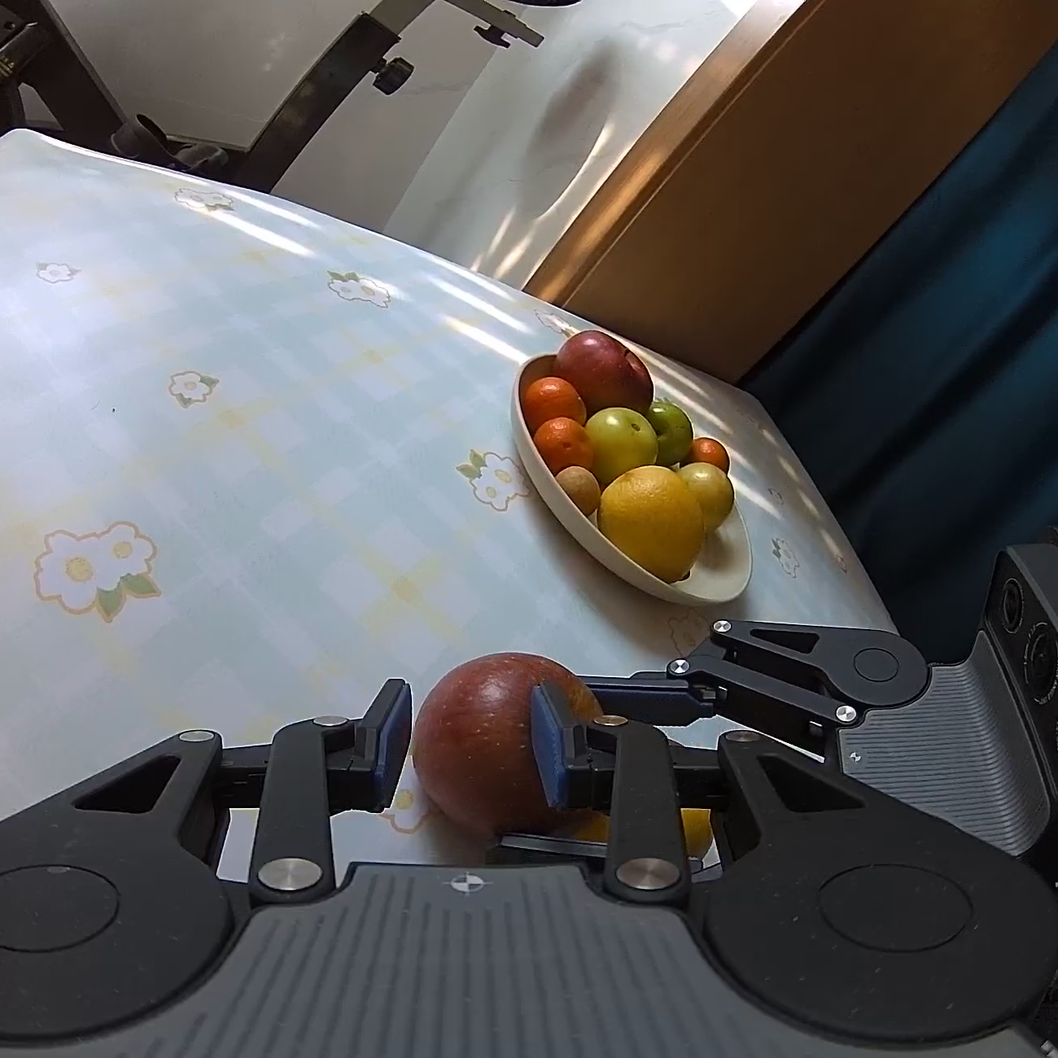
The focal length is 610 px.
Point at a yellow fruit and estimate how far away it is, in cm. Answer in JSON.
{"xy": [649, 512], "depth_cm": 29.7}
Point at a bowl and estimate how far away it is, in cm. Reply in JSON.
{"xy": [722, 570], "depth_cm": 37.9}
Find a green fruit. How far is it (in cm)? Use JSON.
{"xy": [622, 439], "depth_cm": 34.0}
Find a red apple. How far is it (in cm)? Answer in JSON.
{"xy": [604, 373], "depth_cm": 35.4}
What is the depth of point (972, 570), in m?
0.563
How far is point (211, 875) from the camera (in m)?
0.057
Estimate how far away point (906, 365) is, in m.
0.605
